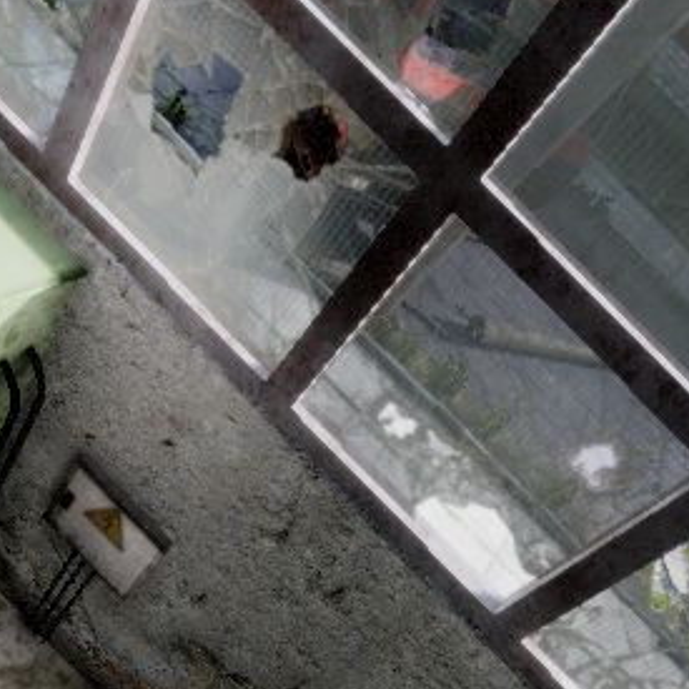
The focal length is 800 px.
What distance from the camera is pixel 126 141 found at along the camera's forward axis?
29.5 ft

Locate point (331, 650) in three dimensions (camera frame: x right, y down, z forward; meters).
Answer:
(-0.06, 1.43, 3.55)

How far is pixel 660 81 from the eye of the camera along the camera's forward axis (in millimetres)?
23851

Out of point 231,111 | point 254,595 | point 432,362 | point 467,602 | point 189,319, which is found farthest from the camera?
point 231,111

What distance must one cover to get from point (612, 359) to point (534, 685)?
1454 mm

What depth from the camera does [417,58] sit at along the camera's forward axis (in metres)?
7.84

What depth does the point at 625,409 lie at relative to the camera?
11.6 meters

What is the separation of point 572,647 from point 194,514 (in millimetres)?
5330

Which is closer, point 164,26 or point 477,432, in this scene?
point 477,432

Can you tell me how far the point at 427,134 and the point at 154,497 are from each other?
7.06ft

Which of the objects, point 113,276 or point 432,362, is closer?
point 113,276

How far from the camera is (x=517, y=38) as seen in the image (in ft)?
32.2

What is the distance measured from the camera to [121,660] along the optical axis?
4.43 m

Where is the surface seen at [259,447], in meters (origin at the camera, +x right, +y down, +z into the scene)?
(-0.36, 0.45, 3.35)

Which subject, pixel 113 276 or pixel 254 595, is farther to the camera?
pixel 254 595

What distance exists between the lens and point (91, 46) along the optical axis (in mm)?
3143

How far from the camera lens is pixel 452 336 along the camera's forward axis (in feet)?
32.8

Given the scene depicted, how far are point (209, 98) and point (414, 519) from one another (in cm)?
848

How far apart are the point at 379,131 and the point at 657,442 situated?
33.0 ft

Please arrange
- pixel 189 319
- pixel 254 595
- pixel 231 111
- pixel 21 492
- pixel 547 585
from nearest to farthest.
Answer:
pixel 547 585
pixel 189 319
pixel 254 595
pixel 21 492
pixel 231 111

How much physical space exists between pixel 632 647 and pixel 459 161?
7066mm

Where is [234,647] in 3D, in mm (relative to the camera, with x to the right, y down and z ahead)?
(-561, 1554, 3891)

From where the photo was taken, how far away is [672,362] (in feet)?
8.35
